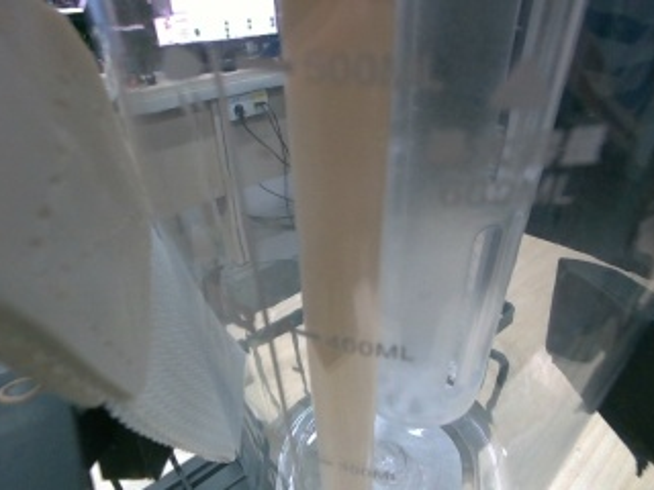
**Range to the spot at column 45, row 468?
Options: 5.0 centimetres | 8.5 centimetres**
5.0 centimetres

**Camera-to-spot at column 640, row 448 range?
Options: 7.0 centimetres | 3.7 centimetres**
7.0 centimetres

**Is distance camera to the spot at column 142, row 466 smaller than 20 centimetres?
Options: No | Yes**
Yes

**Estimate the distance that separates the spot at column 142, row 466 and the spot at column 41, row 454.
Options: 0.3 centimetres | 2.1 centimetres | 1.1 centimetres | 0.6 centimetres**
2.1 centimetres

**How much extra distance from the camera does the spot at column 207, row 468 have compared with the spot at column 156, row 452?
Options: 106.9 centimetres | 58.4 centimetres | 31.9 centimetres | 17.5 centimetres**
17.5 centimetres

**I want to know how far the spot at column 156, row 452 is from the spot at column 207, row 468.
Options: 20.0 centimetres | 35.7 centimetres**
20.0 centimetres

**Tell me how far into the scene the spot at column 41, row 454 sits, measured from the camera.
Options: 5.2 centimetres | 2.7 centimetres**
5.2 centimetres

